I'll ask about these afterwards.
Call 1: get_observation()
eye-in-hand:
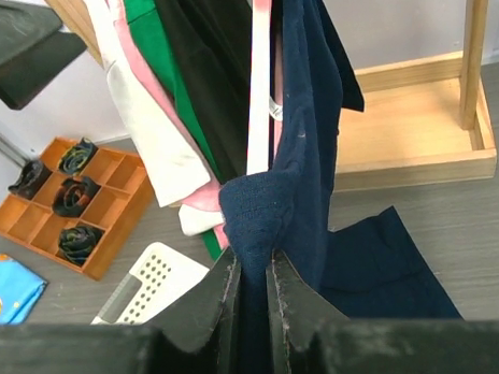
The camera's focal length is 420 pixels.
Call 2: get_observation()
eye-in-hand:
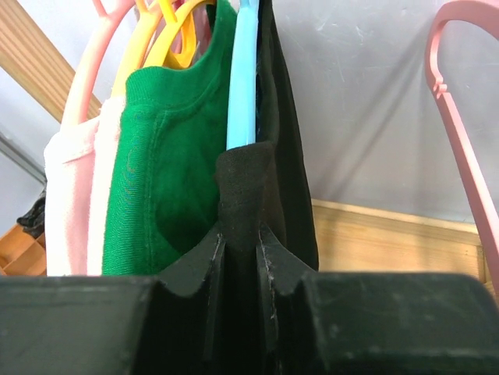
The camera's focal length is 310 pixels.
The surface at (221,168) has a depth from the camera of 4.7 inches.
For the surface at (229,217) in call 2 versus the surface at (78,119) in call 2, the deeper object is the surface at (78,119) in call 2.
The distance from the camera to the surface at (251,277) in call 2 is 4.2 inches.
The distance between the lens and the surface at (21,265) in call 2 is 25.9 inches.
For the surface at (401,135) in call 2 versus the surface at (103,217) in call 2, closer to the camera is the surface at (103,217) in call 2.
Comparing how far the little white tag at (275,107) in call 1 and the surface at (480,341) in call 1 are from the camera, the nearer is the surface at (480,341) in call 1.
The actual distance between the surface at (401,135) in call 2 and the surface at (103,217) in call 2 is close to 17.7 inches.
